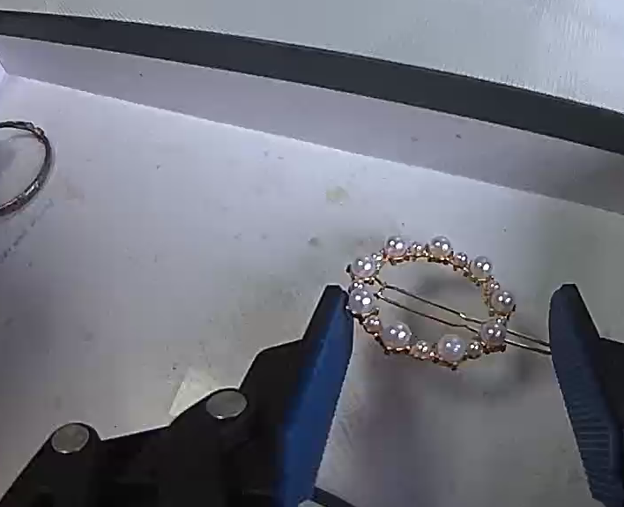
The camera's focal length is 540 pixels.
Work out how far point 621,307 is from the camera's viewpoint. Measure in cm. Answer in JSON.
Answer: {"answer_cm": 13.5}
Find out if point 225,461 is farther than 3 cm from the camera
Answer in JSON.
Answer: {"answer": true}
In terms of depth, which comes first from the camera: point 494,122 or point 235,147? Answer in JSON.
Answer: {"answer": "point 494,122"}
Camera-wise, point 404,407 or point 376,201, which is closer? Answer in JSON.
Answer: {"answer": "point 404,407"}
What is the depth value of point 313,294 (cm)? Answer in JSON.
Answer: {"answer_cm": 15.4}
Point 235,147 from point 621,307, distance (cm)? Answer in JSON.
Answer: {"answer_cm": 13.4}
